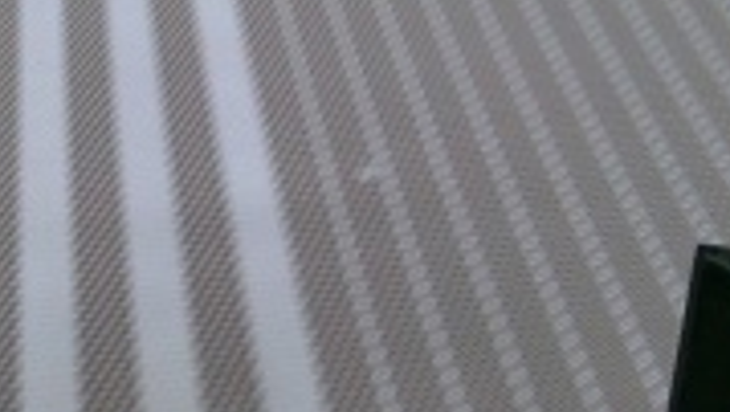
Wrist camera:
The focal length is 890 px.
**Question:** What's the spatial distance between the spot at column 242, row 91 and the placemat seen at column 234, row 157 (cm)? Just the number.
**Answer:** 2.1

**Question:** What's the spatial distance between the spot at column 124, row 152 and the spot at column 112, row 316 (cm)? Just the number.
**Answer:** 4.3

**Question:** What's the spatial distance between the spot at column 181, row 385 and the spot at column 450, row 120 (cm)? Just the number.
**Answer:** 9.1

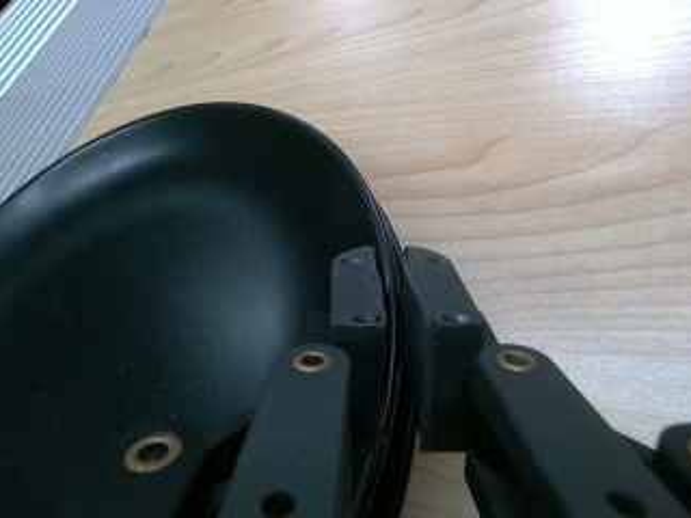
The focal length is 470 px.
**Question:** What's the spatial distance between the spot at column 206, row 70 and the plates seen at column 141, row 281 (cm)? Just the number.
**Answer:** 17.4

**Question:** What's the spatial distance between the spot at column 432, row 432 and the spot at column 413, row 89 (cm)? Just the number.
**Answer:** 17.7

**Question:** What's the spatial distance between the spot at column 93, row 76 and the spot at column 547, row 279 (cm)? Just the number.
**Answer:** 36.8

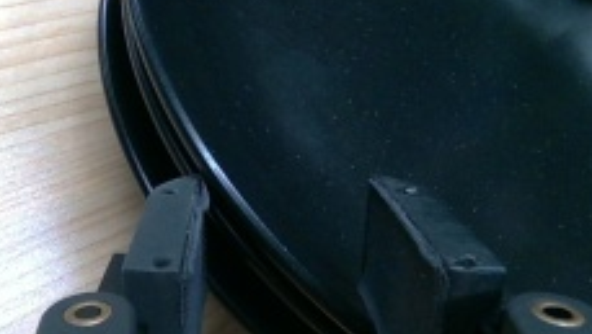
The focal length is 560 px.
**Question:** What's the spatial distance between the top plate seen at column 466, row 102 and the spot at column 58, row 125 (cm)? Just the number.
**Answer:** 14.0

**Question:** What's the spatial distance between the spot at column 254, row 280 and the spot at column 138, row 104 (cm)? Just the number.
**Answer:** 4.6

**Question:** What's the spatial distance between the spot at column 324, row 115 and the spot at column 582, row 68 (cm)? Just the number.
**Answer:** 12.1

